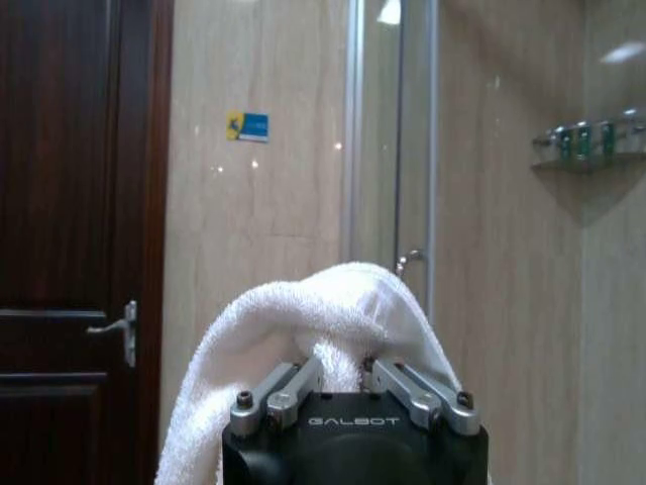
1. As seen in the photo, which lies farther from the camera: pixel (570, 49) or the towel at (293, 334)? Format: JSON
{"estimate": "pixel (570, 49)"}
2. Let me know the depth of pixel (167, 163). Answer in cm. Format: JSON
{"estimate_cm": 93.1}
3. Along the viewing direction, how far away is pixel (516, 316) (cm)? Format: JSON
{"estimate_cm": 103.1}
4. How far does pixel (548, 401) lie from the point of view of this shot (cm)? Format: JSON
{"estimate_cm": 104.1}
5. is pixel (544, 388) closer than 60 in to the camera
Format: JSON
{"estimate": true}
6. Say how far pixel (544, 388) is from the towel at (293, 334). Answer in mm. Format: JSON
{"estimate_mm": 1168}
